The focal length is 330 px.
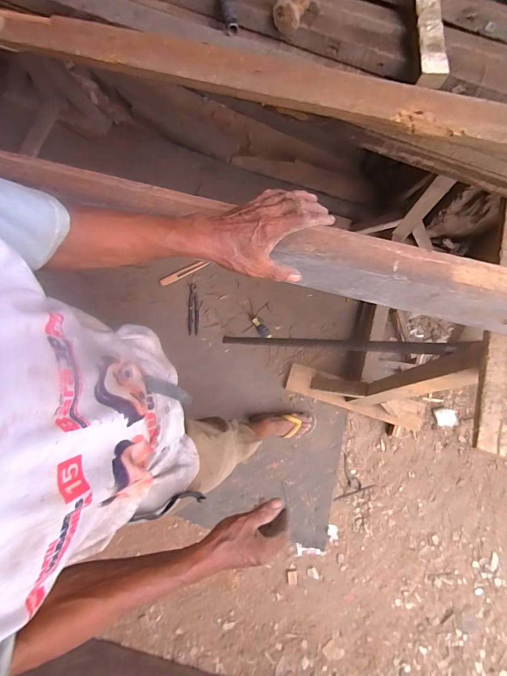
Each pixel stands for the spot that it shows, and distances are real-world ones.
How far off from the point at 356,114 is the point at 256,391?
98.6 centimetres

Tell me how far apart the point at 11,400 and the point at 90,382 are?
103 mm

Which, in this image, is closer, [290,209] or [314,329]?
[290,209]

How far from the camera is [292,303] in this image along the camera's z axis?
1.365 metres

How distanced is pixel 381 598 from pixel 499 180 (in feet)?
4.559

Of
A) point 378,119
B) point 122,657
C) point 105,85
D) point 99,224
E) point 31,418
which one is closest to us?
point 31,418

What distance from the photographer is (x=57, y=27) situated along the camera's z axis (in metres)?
0.589

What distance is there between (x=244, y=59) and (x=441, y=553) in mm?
1631

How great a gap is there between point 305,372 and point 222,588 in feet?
2.740

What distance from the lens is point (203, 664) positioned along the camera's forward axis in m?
1.100

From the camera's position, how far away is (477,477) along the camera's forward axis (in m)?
1.301

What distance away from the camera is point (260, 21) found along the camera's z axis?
64.0cm

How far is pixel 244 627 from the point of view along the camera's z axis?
3.785 feet

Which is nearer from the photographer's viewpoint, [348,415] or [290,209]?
[290,209]

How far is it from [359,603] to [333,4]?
1.728 m

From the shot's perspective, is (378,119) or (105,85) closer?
(378,119)

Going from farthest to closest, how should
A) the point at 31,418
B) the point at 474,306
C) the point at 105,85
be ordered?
1. the point at 105,85
2. the point at 474,306
3. the point at 31,418

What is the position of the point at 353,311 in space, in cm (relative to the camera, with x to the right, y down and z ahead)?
(41.8, -11.2, 136.5)

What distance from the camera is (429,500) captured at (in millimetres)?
1292

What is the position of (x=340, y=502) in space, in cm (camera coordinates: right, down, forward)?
(34.0, 64.2, 128.2)

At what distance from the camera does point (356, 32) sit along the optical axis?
61.8 cm

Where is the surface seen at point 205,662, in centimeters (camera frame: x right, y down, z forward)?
(-16.3, 109.0, 110.4)

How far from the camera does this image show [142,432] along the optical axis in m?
0.414
